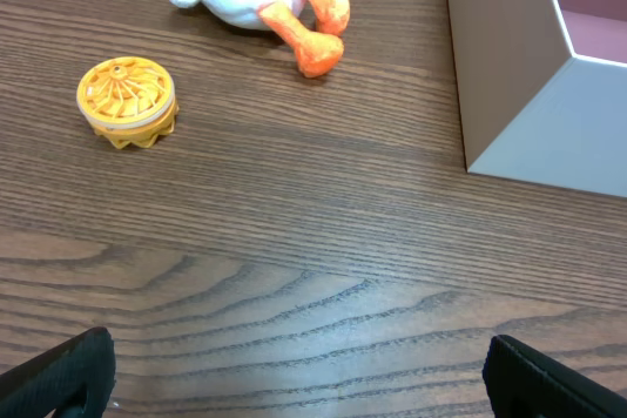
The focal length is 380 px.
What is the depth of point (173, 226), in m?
0.202
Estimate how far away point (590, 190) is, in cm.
24.4
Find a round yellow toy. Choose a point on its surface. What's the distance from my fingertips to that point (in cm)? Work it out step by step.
Where the fingertips would meet: at (298, 347), depth ≈ 9.5 cm
Round yellow toy: at (127, 101), depth ≈ 20.2 cm
Ahead = object depth - fingertip depth = 20.2 - 9.5 = 10.7 cm
Right of the fingertips ≈ -9.2 cm
Down from the fingertips ≈ -9.3 cm
Total distance = √(ahead² + right² + down²) = √(10.7² + (-9.2)² + (-9.3)²) = 16.9 cm
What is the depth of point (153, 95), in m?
0.206
